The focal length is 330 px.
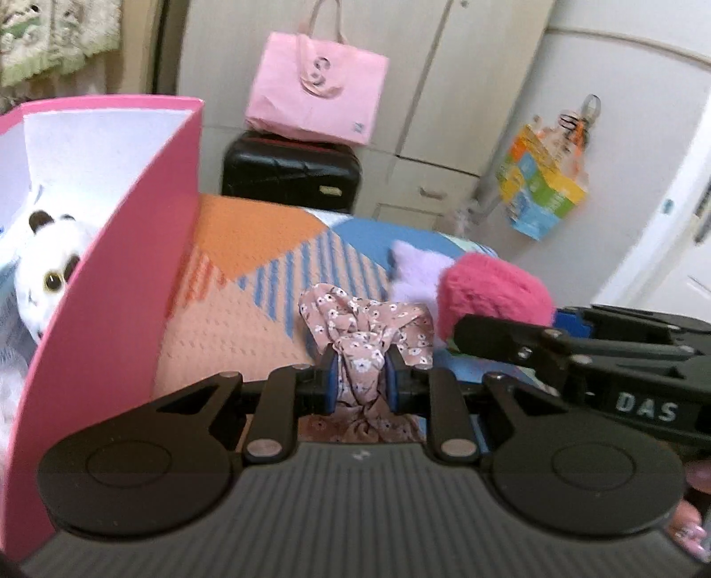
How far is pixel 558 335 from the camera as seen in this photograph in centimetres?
10.2

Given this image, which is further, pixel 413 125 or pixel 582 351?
pixel 413 125

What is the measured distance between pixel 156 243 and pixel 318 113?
69.5 centimetres

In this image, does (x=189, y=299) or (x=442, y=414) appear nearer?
(x=442, y=414)

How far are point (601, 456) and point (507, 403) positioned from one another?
0.105 ft

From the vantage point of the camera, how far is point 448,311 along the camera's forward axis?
0.15 m

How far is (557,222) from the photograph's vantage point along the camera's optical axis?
2.455 ft

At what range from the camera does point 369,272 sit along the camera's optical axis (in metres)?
0.29

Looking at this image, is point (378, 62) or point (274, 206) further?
point (378, 62)

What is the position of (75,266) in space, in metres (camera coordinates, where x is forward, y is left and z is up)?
(0.121, 0.142, 0.004)

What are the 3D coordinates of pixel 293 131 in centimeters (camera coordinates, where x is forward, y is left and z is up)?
(75.9, 16.4, 35.2)

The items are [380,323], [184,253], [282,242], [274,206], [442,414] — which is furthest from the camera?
[274,206]

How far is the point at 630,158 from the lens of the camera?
0.52 metres

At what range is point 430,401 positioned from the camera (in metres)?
0.08

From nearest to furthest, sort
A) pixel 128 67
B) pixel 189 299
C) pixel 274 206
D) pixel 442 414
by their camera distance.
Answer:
pixel 442 414 < pixel 189 299 < pixel 274 206 < pixel 128 67

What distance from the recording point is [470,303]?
14.4 centimetres

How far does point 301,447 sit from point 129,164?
28.1cm

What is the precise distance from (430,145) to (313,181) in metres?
0.45

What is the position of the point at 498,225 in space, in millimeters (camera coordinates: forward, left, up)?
(1021, -459, 159)

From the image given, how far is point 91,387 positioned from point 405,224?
1.18 m

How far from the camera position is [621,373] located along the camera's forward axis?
0.07m

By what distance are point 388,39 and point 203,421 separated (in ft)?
3.19

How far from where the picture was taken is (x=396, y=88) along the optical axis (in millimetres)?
853
